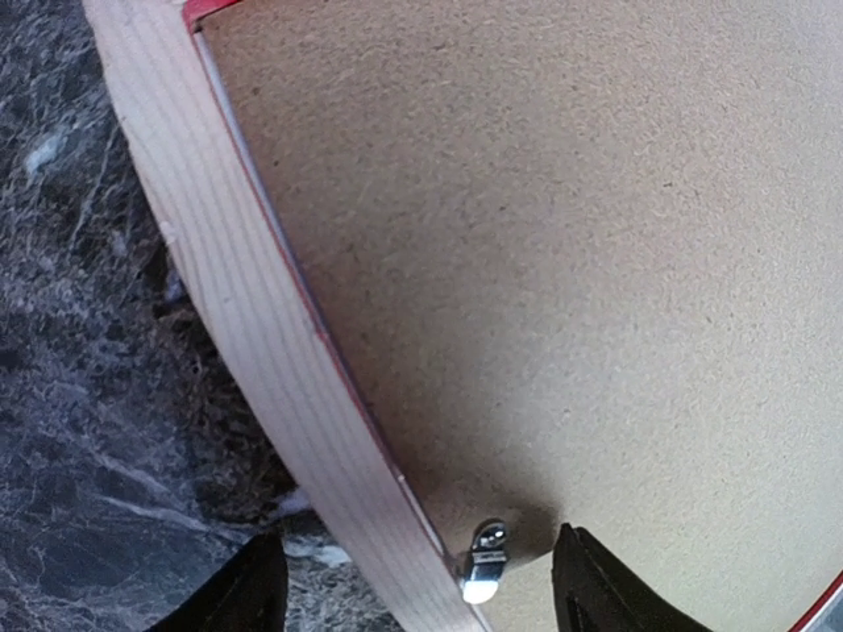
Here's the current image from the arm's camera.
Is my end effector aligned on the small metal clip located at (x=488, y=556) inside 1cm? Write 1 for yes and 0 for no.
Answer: 0
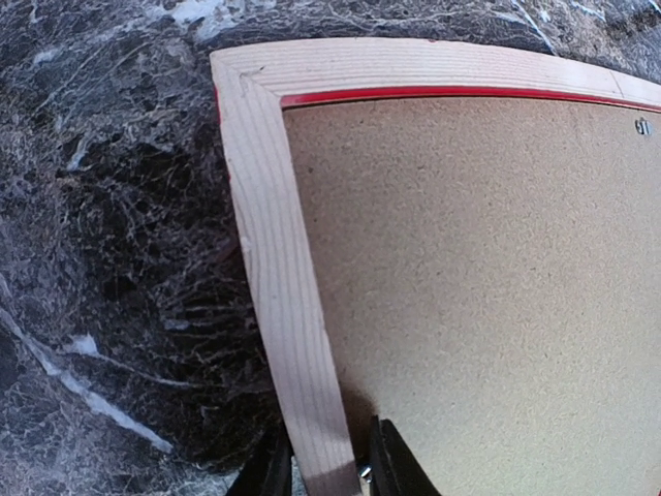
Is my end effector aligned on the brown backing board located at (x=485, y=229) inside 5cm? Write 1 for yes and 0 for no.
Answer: 0
